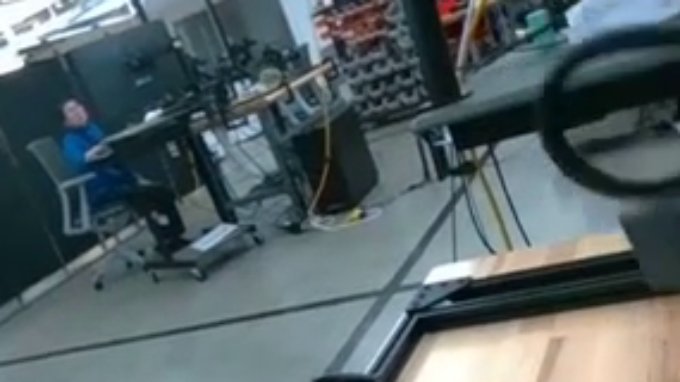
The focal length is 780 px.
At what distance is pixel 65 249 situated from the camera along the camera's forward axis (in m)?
5.294

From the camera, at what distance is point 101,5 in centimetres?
562.9

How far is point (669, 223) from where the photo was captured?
0.895ft

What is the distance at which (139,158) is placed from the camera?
4.816 meters
